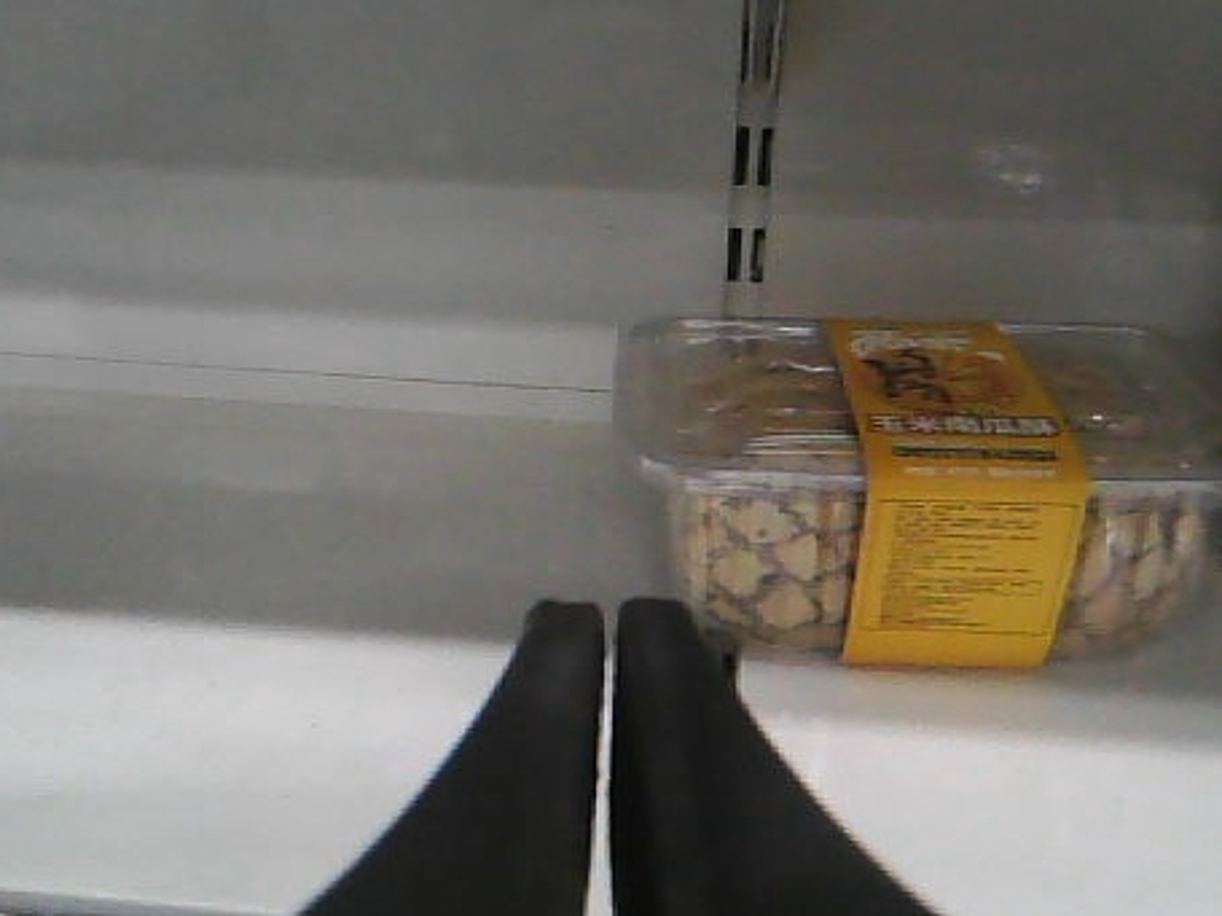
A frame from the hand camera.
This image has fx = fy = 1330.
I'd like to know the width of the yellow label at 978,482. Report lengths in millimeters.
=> It's about 71 mm across.
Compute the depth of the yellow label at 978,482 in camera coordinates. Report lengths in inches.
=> Somewhere near 17.3 in.
